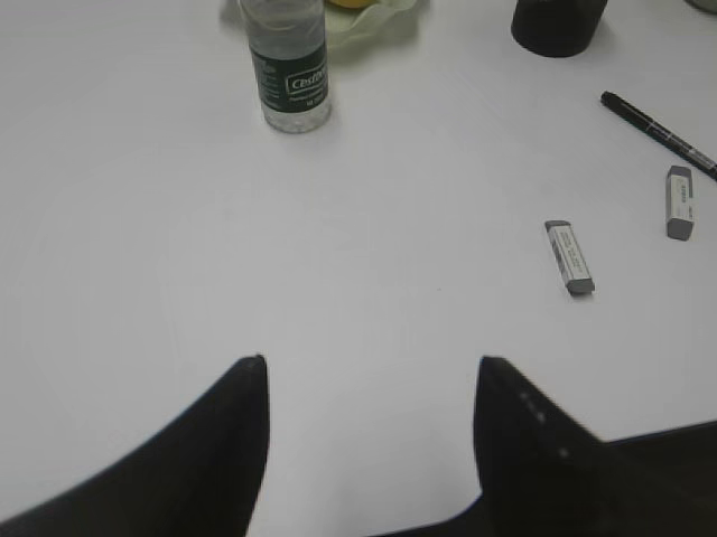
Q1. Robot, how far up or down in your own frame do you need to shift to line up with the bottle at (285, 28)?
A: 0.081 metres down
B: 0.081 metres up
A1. B: 0.081 metres up

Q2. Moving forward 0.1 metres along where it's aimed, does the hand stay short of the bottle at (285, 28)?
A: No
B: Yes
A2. B: Yes

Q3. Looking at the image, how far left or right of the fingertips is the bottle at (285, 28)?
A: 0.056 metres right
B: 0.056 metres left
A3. B: 0.056 metres left

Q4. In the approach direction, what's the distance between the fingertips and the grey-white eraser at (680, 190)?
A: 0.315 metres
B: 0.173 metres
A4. A: 0.315 metres

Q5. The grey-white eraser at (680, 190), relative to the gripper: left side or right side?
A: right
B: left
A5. A: right

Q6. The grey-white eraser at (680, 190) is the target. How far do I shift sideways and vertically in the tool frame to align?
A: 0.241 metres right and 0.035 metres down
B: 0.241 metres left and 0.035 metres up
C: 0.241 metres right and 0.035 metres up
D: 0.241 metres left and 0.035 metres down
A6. A: 0.241 metres right and 0.035 metres down

